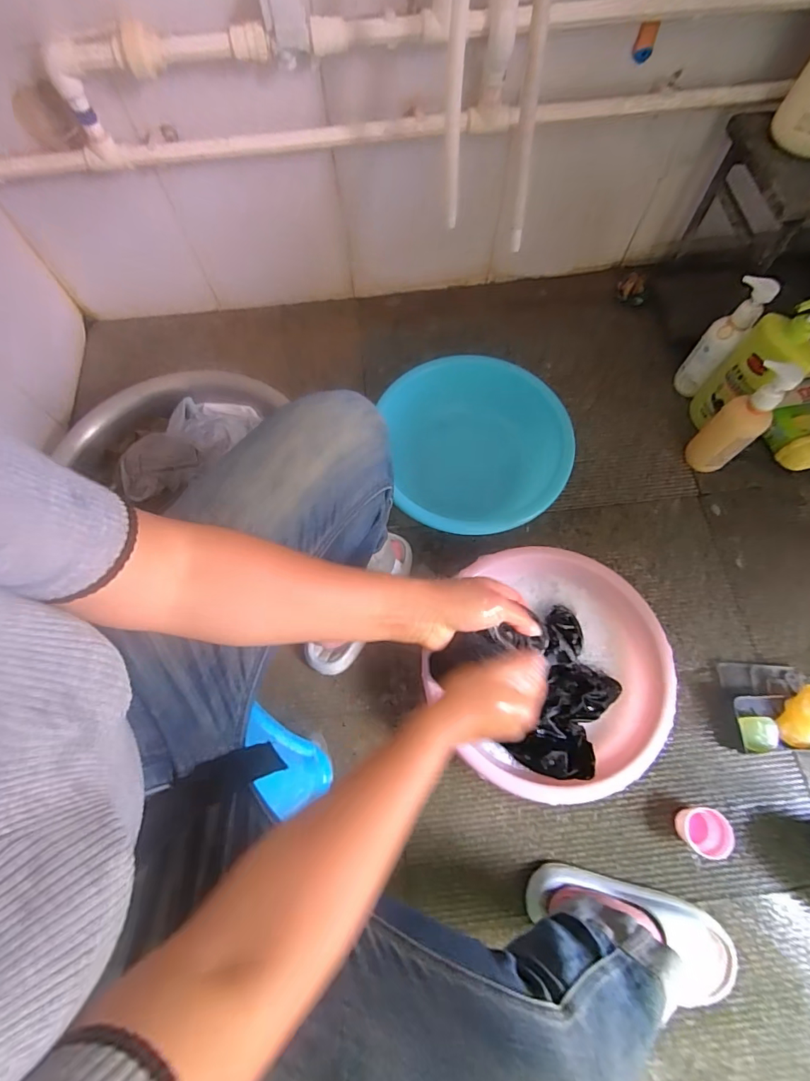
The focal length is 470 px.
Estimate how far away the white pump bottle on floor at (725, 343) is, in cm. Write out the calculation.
Edge pixels: (766, 277), (681, 396)
Physical size ≈ 26.4 cm
Apparent size = √((766 - 681)² + (396 - 277)²) = 146 px
Depth = focal length × physical size / apparent size = 470 × 26.4 / 146 = 85.0 cm
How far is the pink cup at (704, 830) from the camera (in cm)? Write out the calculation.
Edge pixels: (676, 833), (735, 833)
Physical size ≈ 8.3 cm
Apparent size = 735 - 676 = 59 px
Depth = focal length × physical size / apparent size = 470 × 8.3 / 59 = 66.1 cm
